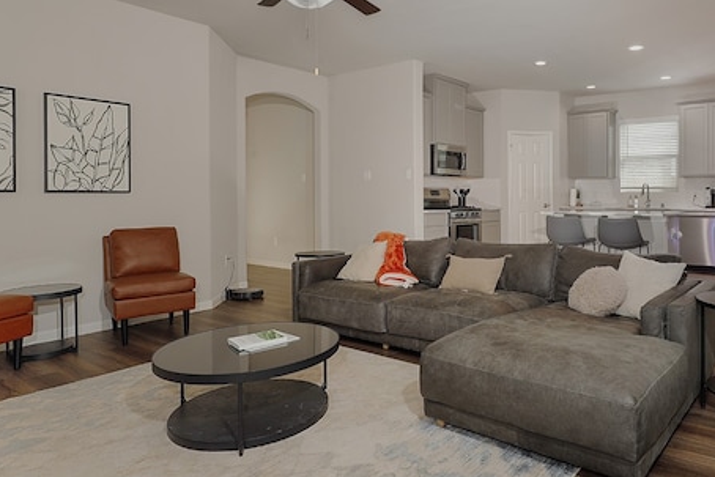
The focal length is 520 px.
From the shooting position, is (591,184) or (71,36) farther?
(591,184)

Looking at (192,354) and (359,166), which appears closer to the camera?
(192,354)

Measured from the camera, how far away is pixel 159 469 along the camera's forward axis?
7.30 ft

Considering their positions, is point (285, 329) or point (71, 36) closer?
point (285, 329)

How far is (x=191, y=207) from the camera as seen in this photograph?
5172 mm

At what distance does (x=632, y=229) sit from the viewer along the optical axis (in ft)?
20.4

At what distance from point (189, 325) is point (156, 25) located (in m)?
2.77

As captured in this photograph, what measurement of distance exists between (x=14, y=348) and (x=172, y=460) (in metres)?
1.97

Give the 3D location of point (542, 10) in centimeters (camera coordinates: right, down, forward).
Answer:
(169, -208, 455)

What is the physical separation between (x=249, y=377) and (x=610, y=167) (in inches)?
301

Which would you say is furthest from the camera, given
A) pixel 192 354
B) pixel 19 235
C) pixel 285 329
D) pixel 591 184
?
pixel 591 184

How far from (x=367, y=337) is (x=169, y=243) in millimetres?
2026

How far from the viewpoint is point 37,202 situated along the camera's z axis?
417 centimetres

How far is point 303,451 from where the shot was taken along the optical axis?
7.69ft

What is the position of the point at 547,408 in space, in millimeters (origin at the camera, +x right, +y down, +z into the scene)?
(761, 677, 2089)

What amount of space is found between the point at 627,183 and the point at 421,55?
4.43 metres

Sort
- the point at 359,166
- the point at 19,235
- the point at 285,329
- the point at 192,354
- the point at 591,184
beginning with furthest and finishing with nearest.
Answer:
the point at 591,184, the point at 359,166, the point at 19,235, the point at 285,329, the point at 192,354

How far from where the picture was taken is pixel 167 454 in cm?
236

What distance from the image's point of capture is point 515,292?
383 centimetres

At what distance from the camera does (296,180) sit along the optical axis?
8179mm

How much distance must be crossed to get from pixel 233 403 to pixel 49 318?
2.35 meters

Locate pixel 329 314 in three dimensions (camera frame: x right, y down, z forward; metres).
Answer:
(-0.21, 0.59, 4.09)

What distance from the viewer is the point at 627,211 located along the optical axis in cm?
749
